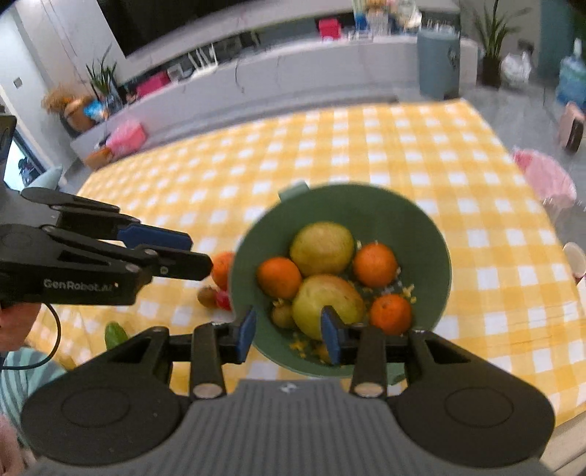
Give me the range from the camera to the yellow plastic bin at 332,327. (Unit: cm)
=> No yellow plastic bin in this image
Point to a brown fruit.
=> 207,295
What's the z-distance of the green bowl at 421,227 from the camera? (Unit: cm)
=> 23.8 cm
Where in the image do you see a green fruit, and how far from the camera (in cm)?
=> 115,335, 30.2 cm
